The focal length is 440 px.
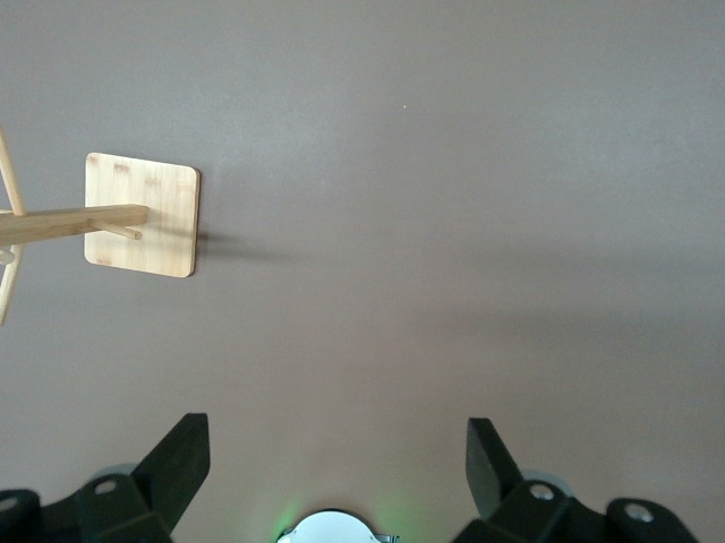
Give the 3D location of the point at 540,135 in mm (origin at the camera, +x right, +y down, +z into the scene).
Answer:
(234, -189, 584)

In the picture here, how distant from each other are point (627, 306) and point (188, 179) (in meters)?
0.64

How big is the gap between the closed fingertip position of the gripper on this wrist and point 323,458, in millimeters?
575

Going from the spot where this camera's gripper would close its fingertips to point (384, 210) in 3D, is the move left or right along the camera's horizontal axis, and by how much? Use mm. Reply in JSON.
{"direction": "right", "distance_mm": 36}

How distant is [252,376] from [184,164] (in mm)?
325

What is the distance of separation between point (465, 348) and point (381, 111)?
0.36m

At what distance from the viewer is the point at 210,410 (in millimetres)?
684

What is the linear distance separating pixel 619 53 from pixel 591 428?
527 millimetres

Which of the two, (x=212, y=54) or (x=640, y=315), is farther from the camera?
(x=640, y=315)

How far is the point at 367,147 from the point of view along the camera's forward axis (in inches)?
23.54

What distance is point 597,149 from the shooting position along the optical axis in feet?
1.92

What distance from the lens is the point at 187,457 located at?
0.13 m

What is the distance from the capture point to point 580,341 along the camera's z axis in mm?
635

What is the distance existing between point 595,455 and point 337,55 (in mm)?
692

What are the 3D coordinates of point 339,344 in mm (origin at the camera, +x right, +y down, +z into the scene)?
(-40, 101, 653)

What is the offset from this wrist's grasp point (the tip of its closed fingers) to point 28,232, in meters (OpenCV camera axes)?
(-0.306, -0.103, 0.243)

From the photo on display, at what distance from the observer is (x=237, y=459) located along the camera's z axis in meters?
0.70

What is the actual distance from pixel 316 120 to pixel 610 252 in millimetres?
445

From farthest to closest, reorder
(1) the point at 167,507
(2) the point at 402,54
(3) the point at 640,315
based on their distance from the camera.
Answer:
1. (3) the point at 640,315
2. (2) the point at 402,54
3. (1) the point at 167,507

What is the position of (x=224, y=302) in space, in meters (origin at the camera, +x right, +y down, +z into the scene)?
(-0.209, 0.039, 0.649)

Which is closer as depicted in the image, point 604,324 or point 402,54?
point 402,54

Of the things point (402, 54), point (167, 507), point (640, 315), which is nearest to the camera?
point (167, 507)

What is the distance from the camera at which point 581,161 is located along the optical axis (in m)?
0.59

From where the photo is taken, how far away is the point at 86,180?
0.61 metres

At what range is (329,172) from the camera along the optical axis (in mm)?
607

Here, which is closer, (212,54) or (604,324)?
(212,54)

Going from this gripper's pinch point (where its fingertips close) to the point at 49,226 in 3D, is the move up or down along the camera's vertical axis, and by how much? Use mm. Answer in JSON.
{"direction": "up", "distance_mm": 111}
